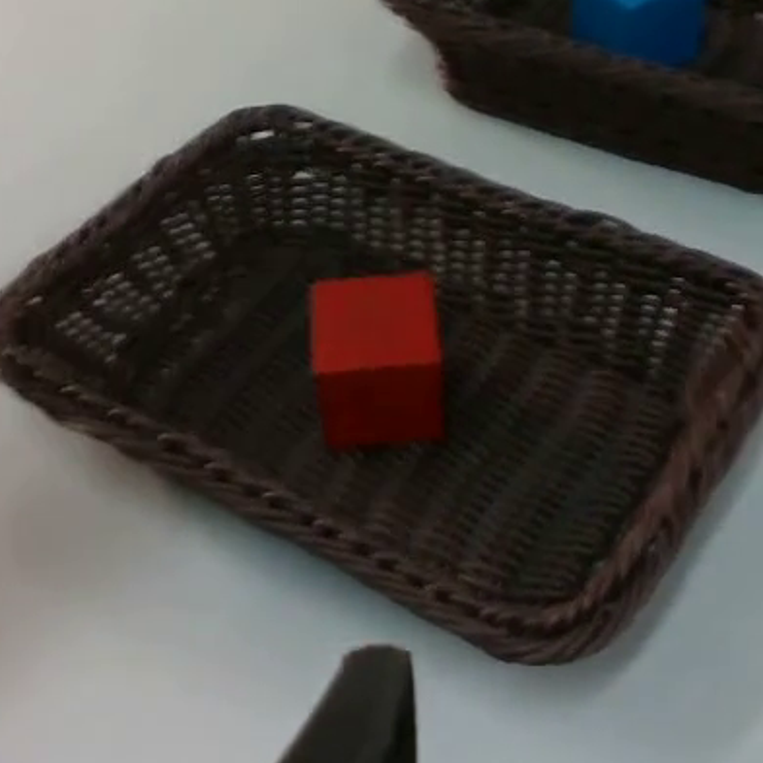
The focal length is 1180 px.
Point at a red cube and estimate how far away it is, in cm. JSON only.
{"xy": [375, 323], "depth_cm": 47.0}
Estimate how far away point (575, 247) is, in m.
0.501
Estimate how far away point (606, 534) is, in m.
0.458
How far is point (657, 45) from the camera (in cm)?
62.4
